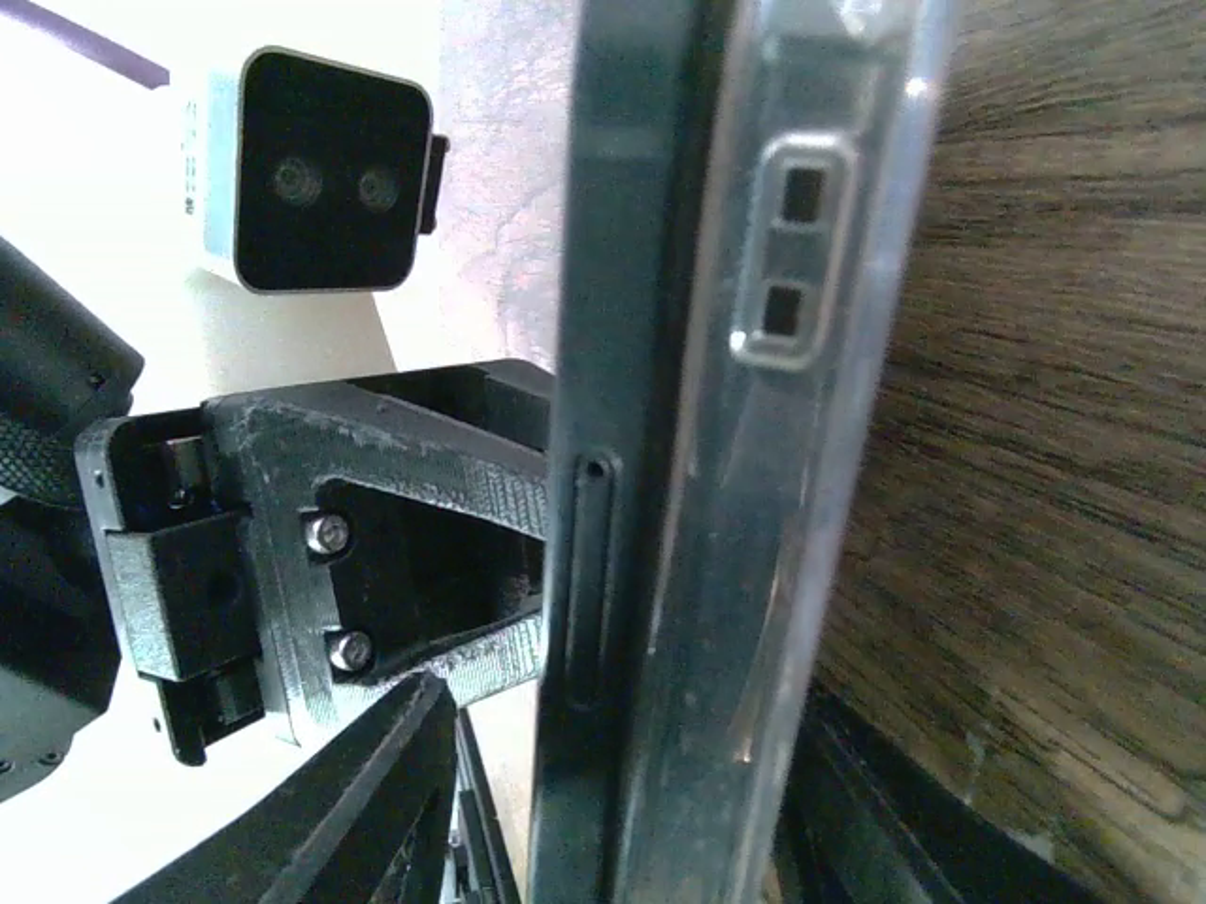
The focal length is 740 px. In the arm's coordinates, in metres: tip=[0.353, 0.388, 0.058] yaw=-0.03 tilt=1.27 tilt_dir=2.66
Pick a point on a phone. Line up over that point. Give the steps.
Phone: pixel (750, 136)
Going straight down, the gripper lands at: (862, 685)
Error right in the picture ~ 0.041 m, ignoring height (the point only appears left of the landing spot because of the viewpoint)
Error up in the picture ~ 0.058 m
Picture right, in the arm's axes = (cos(yaw), sin(yaw)) = (cos(-0.03), sin(-0.03)) = (1.000, -0.030)
Picture up, in the arm's axes = (-sin(yaw), cos(yaw)) = (0.030, 1.000)
Move = error right * picture right + error up * picture up = 0.041 * (1.000, -0.030) + 0.058 * (0.030, 1.000) = (0.043, 0.057) m
Goal = tip + move = (0.353, 0.388) + (0.043, 0.057) = (0.396, 0.445) m
Distance to move = sqrt(0.043**2 + 0.057**2) = 0.071 m
Lined up before the move (within 0.02 m)? 0.071 >= 0.02, so no
